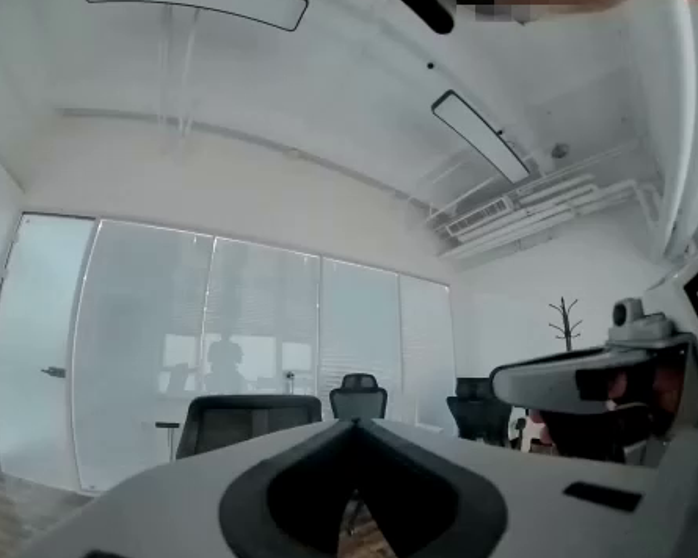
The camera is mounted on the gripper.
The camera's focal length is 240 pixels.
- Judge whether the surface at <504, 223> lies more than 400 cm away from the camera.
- no
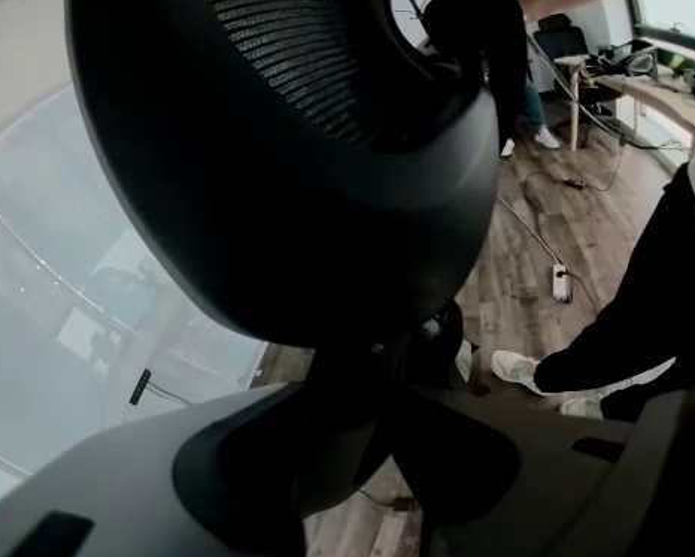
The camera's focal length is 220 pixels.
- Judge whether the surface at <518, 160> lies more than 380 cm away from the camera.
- no
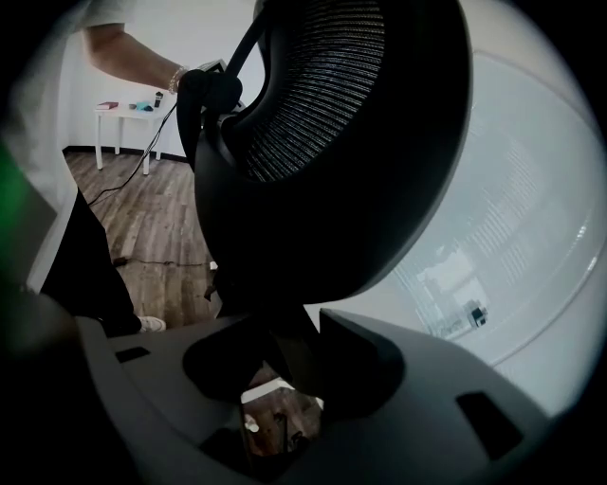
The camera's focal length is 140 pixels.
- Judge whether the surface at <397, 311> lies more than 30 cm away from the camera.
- yes
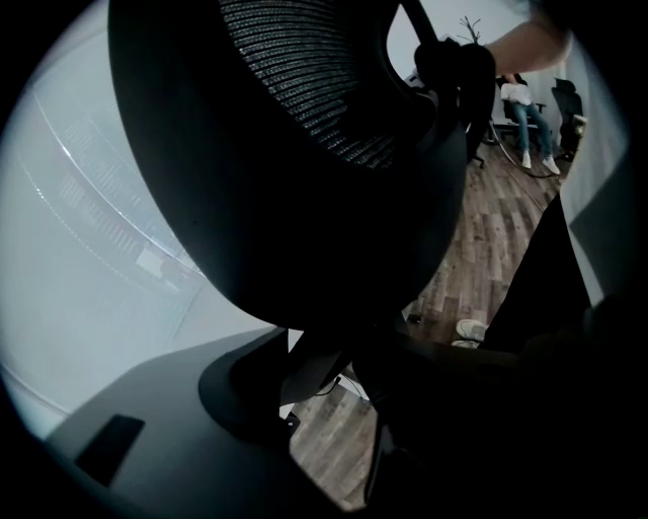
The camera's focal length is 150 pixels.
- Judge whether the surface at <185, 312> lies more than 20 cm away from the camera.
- yes
